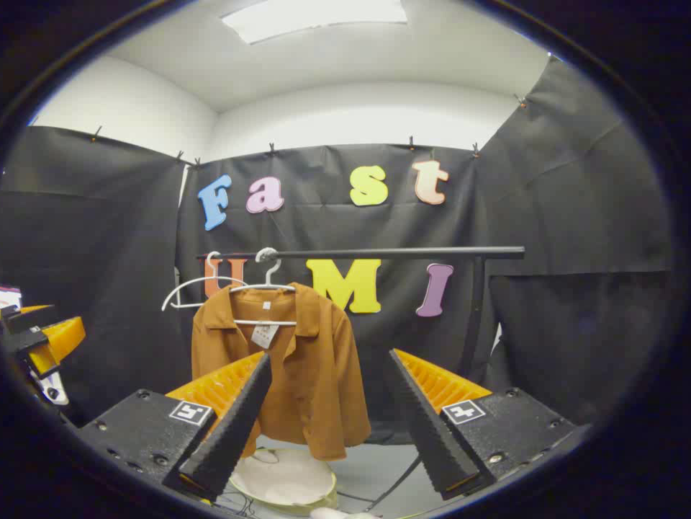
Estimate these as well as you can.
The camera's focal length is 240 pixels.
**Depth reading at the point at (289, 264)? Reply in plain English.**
The distance between the lens and the point at (289, 264) is 111 cm.

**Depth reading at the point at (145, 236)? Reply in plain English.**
From where the picture was taken, the point at (145, 236) is about 92 cm away.

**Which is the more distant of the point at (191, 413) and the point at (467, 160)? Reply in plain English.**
Of the point at (191, 413) and the point at (467, 160), the more distant from the viewpoint is the point at (467, 160).

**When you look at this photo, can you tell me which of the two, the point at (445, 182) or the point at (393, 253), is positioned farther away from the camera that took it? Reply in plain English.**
As for the point at (445, 182) and the point at (393, 253), the farther away is the point at (445, 182).

